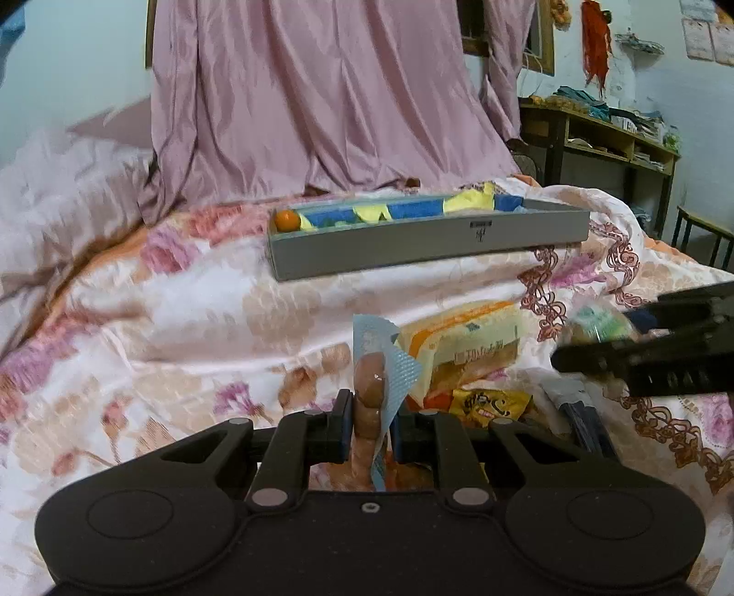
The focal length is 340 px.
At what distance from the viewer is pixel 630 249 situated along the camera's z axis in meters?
0.386

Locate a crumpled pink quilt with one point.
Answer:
(60, 184)

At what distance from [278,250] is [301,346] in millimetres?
83

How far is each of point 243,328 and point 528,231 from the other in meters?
0.284

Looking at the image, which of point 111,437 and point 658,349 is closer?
point 658,349

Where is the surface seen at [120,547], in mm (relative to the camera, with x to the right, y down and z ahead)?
(-42, 39, 36)

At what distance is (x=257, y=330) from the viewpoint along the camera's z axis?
0.900 feet

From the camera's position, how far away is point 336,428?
10.4 centimetres

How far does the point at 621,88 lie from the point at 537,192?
5.686 ft

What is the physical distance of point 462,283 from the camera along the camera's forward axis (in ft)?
1.043

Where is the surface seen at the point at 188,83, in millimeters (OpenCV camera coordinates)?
(-528, -676, 718)

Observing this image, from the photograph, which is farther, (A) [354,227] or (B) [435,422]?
(A) [354,227]

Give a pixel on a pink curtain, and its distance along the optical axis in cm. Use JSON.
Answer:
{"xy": [321, 101], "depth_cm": 77.9}

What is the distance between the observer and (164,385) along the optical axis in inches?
9.51

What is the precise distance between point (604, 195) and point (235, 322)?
1.969 feet

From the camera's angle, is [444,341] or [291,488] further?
[444,341]

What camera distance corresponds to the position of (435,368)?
0.785ft

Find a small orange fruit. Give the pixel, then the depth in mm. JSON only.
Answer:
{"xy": [287, 221], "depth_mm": 447}

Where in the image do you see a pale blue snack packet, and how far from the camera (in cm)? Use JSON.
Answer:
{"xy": [383, 362], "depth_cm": 12.3}

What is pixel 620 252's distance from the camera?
392 millimetres

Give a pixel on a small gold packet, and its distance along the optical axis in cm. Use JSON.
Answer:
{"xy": [491, 404], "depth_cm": 23.0}

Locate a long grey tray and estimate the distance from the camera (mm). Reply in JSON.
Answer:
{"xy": [413, 248], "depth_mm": 289}

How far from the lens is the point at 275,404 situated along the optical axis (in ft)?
0.820
